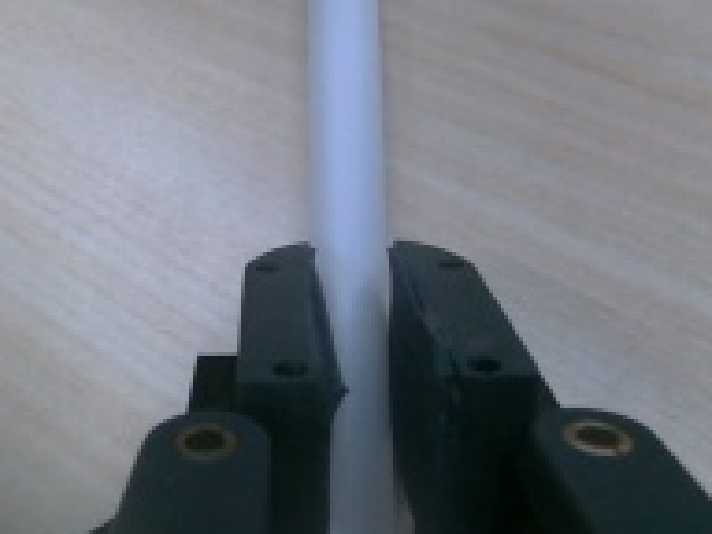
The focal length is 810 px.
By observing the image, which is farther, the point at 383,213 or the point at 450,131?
the point at 450,131

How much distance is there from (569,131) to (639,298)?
0.097 ft

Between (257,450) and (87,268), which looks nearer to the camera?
(257,450)

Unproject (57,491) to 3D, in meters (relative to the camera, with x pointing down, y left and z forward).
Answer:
(0.032, 0.042, 0.111)

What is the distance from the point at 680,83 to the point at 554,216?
0.03 meters

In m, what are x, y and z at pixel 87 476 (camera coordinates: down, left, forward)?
(0.030, 0.038, 0.111)

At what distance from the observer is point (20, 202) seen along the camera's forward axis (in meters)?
0.13

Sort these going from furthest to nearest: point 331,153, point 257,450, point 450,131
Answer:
point 450,131, point 331,153, point 257,450

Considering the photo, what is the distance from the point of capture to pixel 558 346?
0.12 metres

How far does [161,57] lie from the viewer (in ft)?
0.46

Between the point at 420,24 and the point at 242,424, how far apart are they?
0.304 ft

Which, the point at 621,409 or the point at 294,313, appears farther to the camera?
the point at 621,409

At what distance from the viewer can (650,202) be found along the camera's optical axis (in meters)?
0.13

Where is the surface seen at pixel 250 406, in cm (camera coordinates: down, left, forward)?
(1.3, 1.0, 7.5)

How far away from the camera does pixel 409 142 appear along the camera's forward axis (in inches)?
5.10

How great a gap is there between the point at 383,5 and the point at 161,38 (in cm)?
4.0

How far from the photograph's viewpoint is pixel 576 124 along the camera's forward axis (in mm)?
133

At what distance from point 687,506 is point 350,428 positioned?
0.127ft

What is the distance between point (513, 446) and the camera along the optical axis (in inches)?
3.02

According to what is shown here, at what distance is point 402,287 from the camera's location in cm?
9.1

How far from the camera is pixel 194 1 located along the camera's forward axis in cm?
14.4

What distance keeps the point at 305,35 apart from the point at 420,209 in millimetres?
40

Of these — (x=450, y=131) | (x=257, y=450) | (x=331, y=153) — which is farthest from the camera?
(x=450, y=131)
